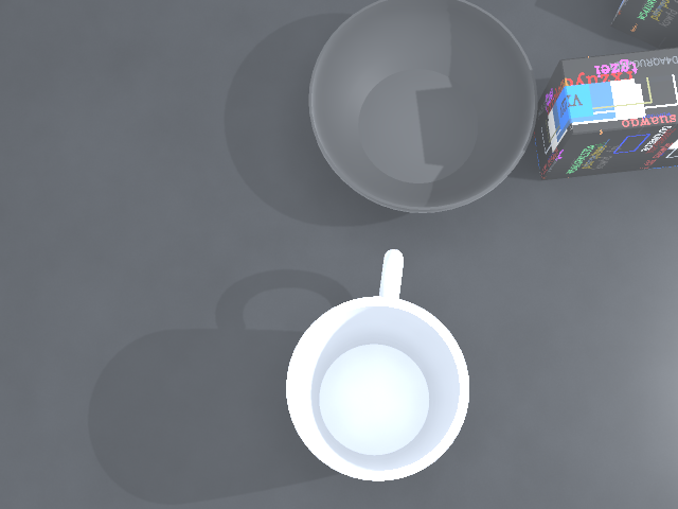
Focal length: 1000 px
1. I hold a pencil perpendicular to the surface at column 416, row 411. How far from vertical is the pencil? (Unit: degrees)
0 degrees.
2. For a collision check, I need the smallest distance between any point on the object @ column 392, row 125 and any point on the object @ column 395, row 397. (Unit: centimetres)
2.6 centimetres.
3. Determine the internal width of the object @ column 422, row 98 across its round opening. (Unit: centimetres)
12.2 centimetres.
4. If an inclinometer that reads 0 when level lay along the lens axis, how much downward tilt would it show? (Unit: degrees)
79 degrees.
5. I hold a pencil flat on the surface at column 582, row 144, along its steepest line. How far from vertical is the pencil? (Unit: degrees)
0 degrees.
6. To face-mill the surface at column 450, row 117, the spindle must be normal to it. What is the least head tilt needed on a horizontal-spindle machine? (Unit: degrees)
90 degrees.
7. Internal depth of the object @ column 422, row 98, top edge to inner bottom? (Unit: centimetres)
4.5 centimetres.
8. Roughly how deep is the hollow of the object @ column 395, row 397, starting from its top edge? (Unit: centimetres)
10.3 centimetres.
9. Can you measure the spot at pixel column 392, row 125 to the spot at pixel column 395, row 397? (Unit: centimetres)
15.9 centimetres.
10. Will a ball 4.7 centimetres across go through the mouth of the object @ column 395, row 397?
Yes.
